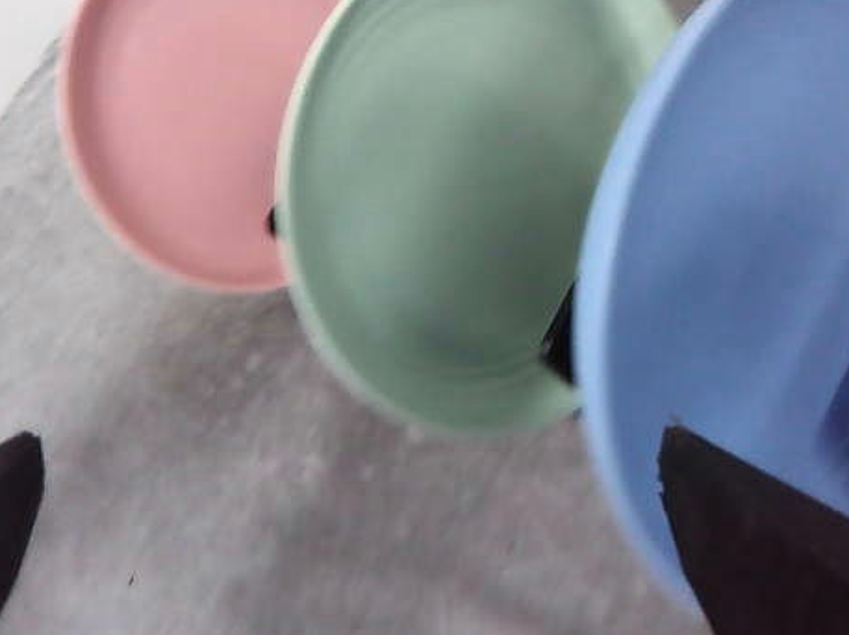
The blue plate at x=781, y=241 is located 19.4 cm from the end effector's fingertips.
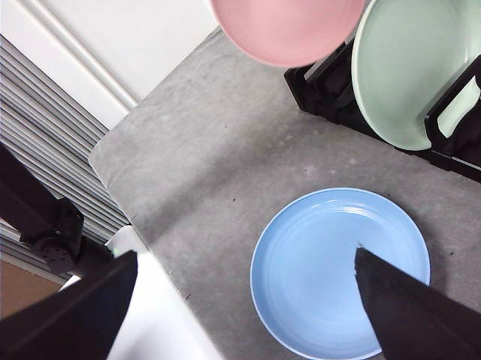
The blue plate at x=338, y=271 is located 29.6 cm from the end effector's fingertips.
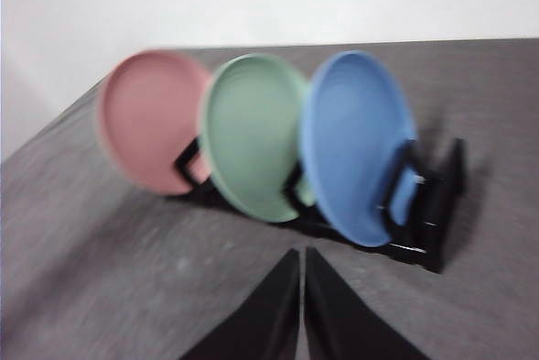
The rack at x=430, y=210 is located 28.7 cm from the end effector's fingertips.
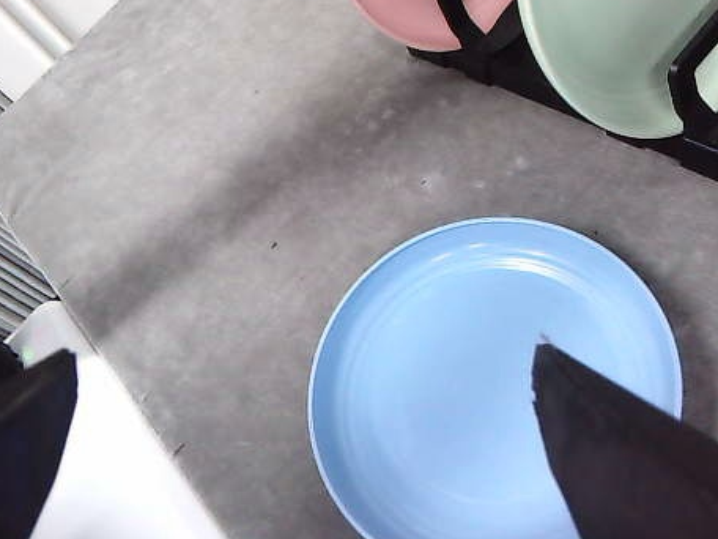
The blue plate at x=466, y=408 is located 29.6 cm from the end effector's fingertips.
